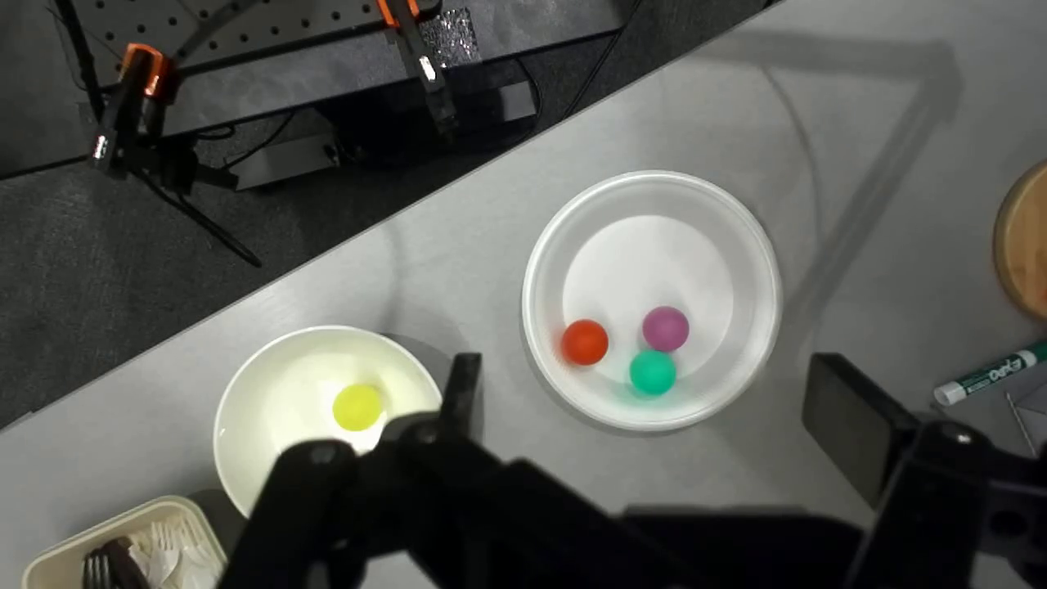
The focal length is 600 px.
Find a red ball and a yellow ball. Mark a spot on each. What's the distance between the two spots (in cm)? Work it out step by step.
Red ball: at (585, 342), depth ≈ 50.9 cm
Yellow ball: at (358, 408), depth ≈ 49.6 cm
Offset across the image ≈ 19.6 cm
Depth offset = 50.9 − 49.6 = 1.3 cm
Straight-line distance = √(offset across the image² + depth offset²) = √(19.6² + 1.3²) = 19.6 cm
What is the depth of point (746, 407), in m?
0.556
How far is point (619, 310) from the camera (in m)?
0.540
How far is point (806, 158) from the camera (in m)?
0.533
